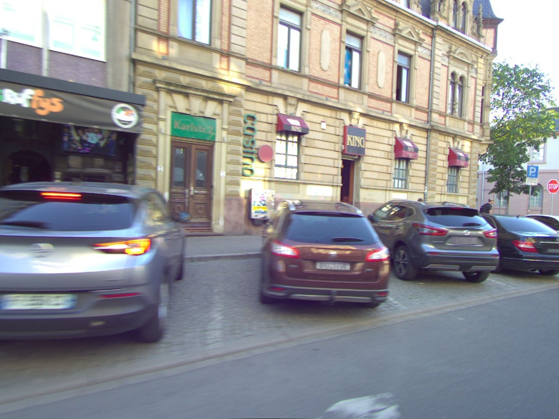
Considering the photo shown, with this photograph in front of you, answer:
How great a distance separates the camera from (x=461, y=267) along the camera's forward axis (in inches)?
261

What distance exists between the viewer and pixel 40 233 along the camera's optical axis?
2757 mm

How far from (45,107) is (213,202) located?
5.53 meters

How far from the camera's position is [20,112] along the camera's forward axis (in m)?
6.71

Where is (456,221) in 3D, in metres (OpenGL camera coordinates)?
(3.36, -0.21, -6.61)

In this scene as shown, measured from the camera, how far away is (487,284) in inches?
276

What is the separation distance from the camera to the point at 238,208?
39.1ft

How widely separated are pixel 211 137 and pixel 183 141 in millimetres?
919

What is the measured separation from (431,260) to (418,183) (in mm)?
12149

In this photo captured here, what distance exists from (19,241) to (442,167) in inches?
767

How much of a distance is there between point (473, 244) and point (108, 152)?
9.05 m

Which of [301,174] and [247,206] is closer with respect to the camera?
[247,206]

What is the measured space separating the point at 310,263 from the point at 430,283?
3.63 meters

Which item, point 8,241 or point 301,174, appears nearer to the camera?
point 8,241

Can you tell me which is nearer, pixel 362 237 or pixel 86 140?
pixel 362 237

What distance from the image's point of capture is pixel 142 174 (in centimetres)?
1016

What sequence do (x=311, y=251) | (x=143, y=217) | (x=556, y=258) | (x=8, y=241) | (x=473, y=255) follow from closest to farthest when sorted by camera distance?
(x=8, y=241) → (x=143, y=217) → (x=311, y=251) → (x=473, y=255) → (x=556, y=258)

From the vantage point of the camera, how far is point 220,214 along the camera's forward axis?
11550 millimetres

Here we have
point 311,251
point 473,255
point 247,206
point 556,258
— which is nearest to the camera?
point 311,251

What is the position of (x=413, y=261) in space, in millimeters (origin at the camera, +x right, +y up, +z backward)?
(2587, -975, -6726)

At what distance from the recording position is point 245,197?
12.2m

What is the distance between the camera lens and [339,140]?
48.0 ft

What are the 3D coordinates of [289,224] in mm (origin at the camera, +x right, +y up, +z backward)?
(128, -186, -4417)
